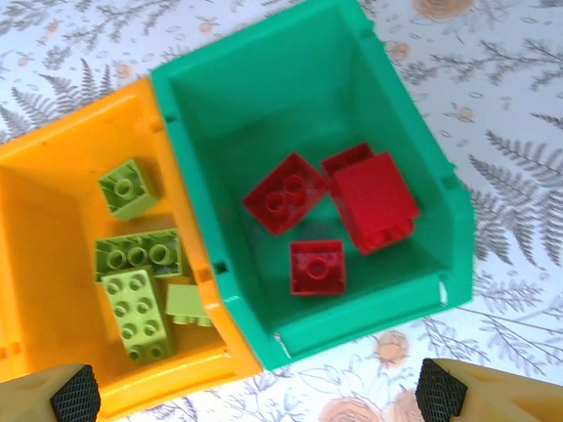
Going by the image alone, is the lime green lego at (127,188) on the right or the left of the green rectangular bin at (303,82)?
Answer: left
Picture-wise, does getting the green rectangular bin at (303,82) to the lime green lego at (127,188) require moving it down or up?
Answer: down
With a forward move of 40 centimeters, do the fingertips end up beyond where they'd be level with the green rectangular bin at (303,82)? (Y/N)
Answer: Y
